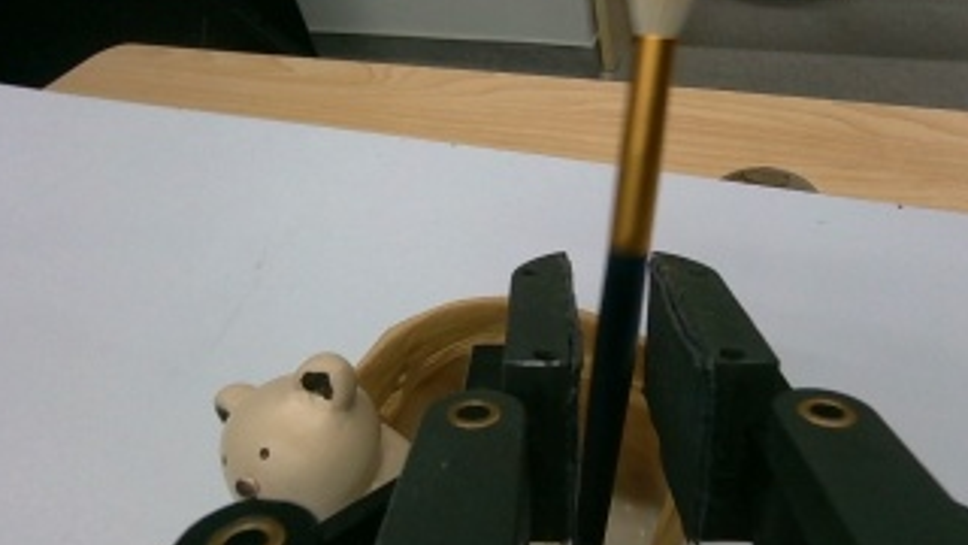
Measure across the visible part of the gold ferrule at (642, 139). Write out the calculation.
Actual size: about 2.8 cm
Endpoints: (627, 251), (657, 38)
Apparent size = sqrt((657 - 627)^2 + (251 - 38)^2) = 215 px
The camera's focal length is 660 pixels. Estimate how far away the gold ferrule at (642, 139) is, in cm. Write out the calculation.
Distance = focal length * actual size / apparent size = 660 * 2.8 / 215 = 8.6 cm
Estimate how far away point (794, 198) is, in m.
0.26
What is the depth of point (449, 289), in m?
0.26
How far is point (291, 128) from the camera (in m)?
0.36
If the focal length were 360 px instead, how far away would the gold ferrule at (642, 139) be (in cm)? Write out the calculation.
Distance = focal length * actual size / apparent size = 360 * 2.8 / 215 = 4.7 cm
